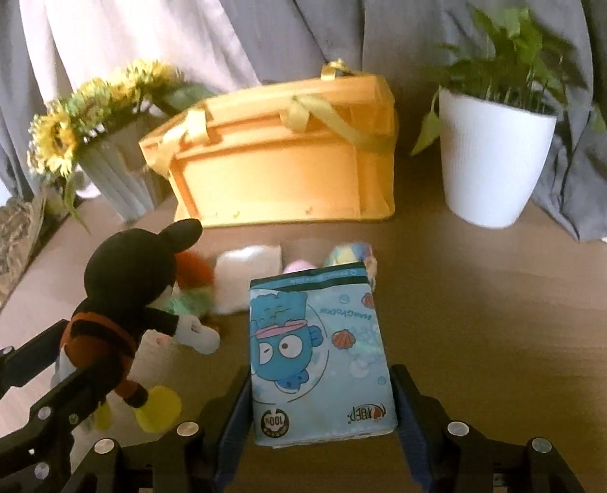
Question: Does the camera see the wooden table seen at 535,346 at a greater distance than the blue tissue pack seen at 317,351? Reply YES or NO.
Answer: YES

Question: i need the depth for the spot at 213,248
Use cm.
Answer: approx. 35.5 cm

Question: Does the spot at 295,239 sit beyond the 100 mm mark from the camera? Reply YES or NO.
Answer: YES

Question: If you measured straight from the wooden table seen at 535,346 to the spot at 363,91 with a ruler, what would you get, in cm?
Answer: approx. 38.6 cm

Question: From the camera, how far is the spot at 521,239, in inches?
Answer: approx. 11.5 in

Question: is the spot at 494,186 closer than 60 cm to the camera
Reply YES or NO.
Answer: YES

